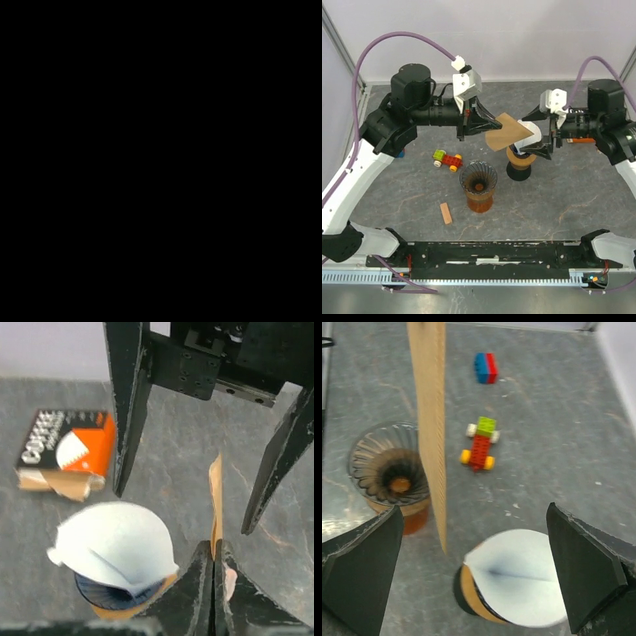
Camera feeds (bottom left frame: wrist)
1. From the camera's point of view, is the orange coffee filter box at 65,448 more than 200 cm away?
nope
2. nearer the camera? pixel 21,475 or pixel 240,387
pixel 240,387
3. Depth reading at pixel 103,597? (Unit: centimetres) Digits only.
39.3
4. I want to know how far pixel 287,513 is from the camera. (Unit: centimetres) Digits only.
61.9
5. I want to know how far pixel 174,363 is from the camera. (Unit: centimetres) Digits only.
23.7
